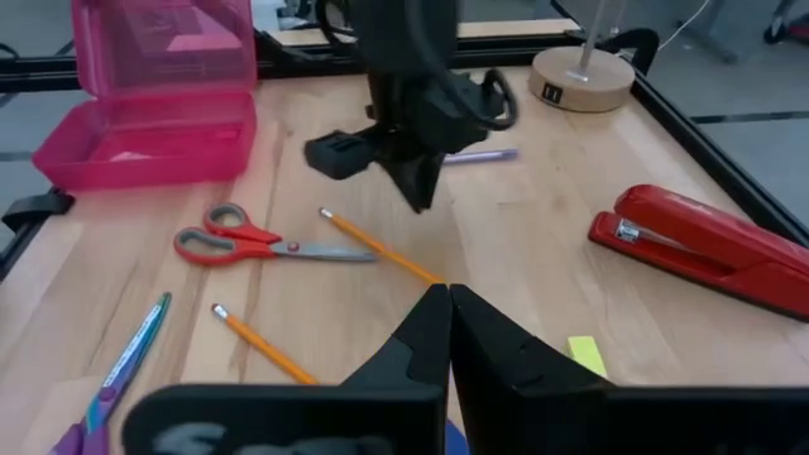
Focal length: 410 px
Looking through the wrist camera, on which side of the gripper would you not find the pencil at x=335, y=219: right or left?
right
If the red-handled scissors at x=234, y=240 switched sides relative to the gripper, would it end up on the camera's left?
no
